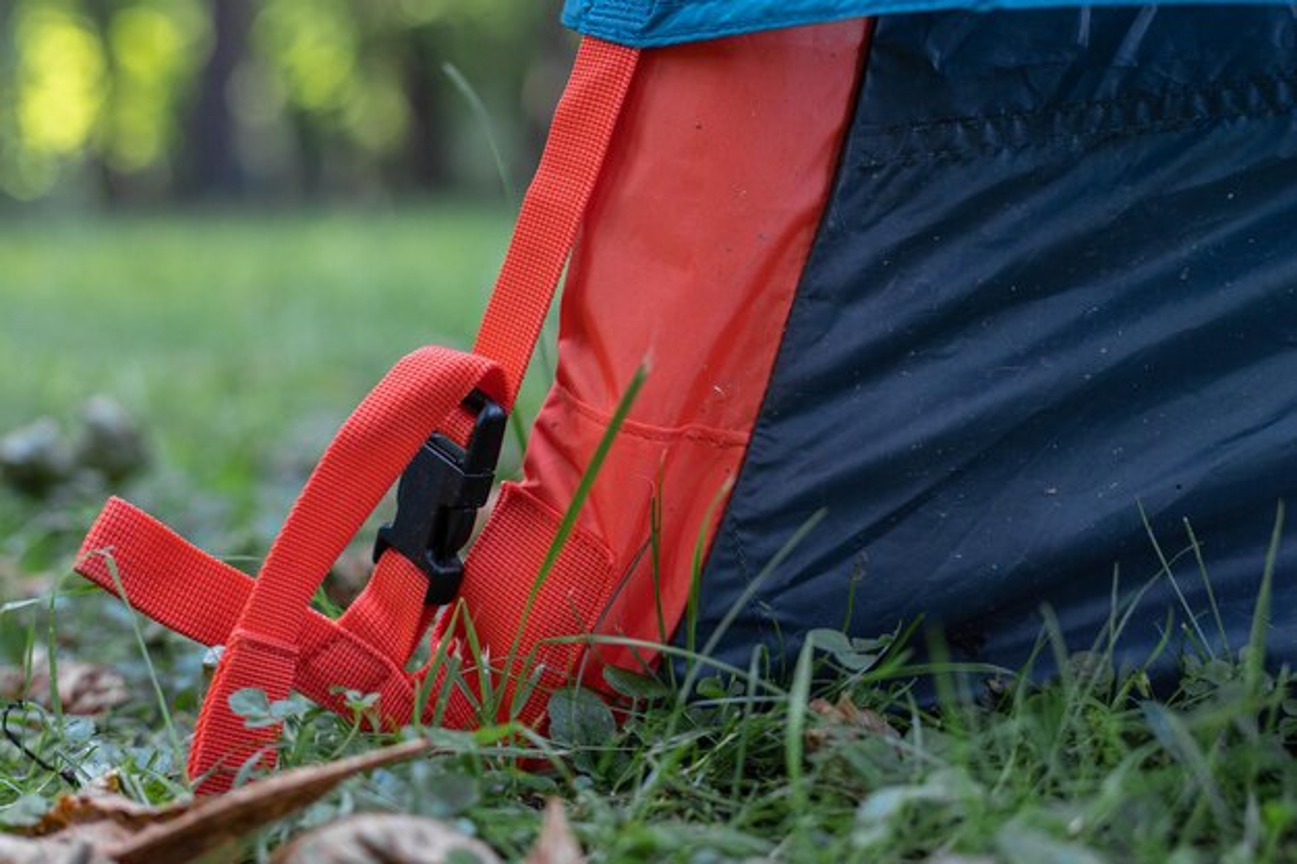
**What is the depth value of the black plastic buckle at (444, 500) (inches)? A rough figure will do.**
28 in

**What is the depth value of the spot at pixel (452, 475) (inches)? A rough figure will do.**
28 in

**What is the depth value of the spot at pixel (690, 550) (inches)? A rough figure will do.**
29 in

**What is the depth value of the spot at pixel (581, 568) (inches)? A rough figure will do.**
29 in

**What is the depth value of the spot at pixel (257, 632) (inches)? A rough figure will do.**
28 in

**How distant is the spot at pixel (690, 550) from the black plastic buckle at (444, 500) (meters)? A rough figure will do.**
0.07 m

